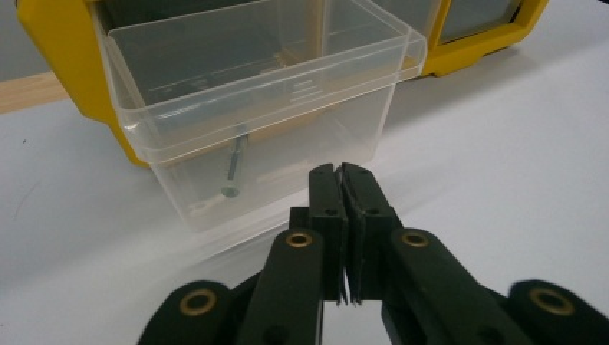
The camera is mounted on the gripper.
Question: The spot at pixel (101, 151) is how far from the camera, in centimeters? Return JSON.
Answer: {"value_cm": 22.7}

Question: The spot at pixel (226, 138) is how far from the camera, in centimeters? Return JSON.
Answer: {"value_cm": 10.6}

Question: The spot at pixel (303, 16) is how far from the camera, in centimeters? Return JSON.
Answer: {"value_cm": 18.6}

Question: The spot at pixel (358, 145) is how far from the camera, in centimeters? Return JSON.
Answer: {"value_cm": 17.7}

Question: The spot at pixel (500, 278) is how far from the camera, in centimeters? Return JSON.
Answer: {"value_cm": 17.1}

Question: The spot at pixel (20, 246) is how far from the camera, in centimeters? Return JSON.
Answer: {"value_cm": 17.8}

Question: Depth of the spot at pixel (371, 86) from the viewer, in centimeters? Return JSON.
Answer: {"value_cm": 12.4}

